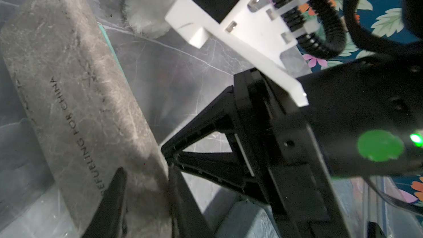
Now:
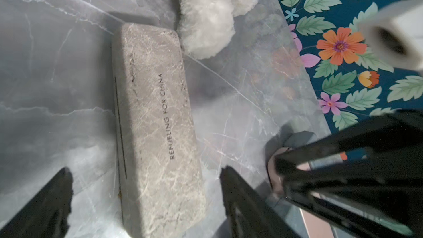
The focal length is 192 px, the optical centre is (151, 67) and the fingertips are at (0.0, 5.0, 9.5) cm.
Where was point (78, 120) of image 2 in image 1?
out of view
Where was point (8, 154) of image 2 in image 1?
out of view
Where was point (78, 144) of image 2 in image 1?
[3, 167]
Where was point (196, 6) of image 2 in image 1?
out of view
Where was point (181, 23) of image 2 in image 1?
[126, 3]
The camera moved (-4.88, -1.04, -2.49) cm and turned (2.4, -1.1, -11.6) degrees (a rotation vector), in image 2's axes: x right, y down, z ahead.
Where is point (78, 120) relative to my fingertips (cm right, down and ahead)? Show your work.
In image 1: out of view, so can't triangulate
Depth by eye ≈ 15.5 cm
Right of the camera ≈ -5.9 cm
Down from the camera ≈ 4.0 cm
Offset = (right, down, depth) - fingertips = (-5.9, 4.0, 15.5) - (0.0, 5.0, 9.5) = (-5.9, -1.0, 6.0) cm
Between the fingers? no
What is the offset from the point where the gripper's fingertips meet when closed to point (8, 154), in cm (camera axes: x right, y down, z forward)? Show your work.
In image 1: out of view, so can't triangulate
Depth by eye ≈ 12.6 cm
Right of the camera ≈ -9.3 cm
Down from the camera ≈ 5.4 cm
Offset = (right, down, depth) - fingertips = (-9.3, 5.4, 12.6) - (0.0, 5.0, 9.5) = (-9.3, 0.4, 3.1) cm
Between the fingers? no
